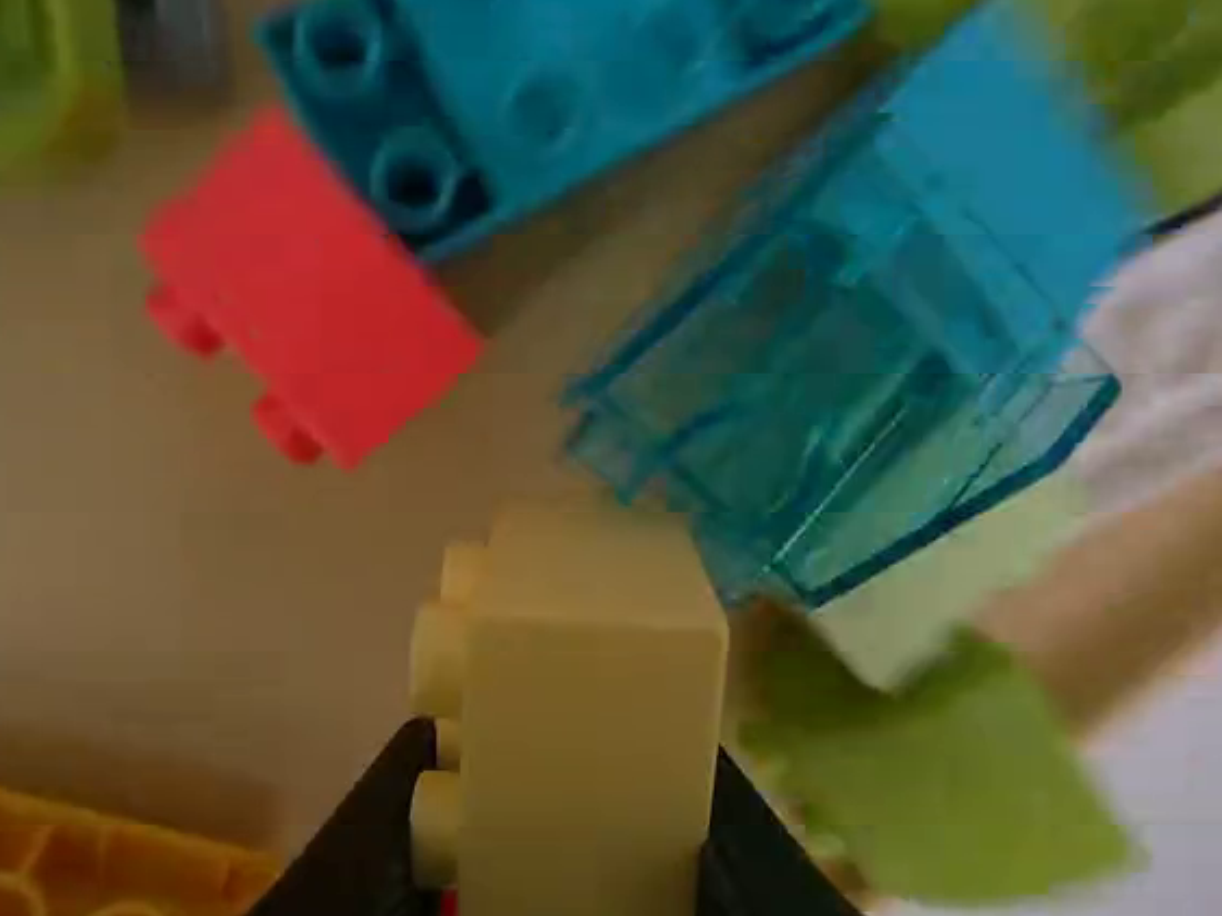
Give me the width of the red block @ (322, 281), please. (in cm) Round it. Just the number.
2
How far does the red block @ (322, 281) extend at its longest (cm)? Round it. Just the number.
3
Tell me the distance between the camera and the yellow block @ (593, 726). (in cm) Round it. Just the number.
6
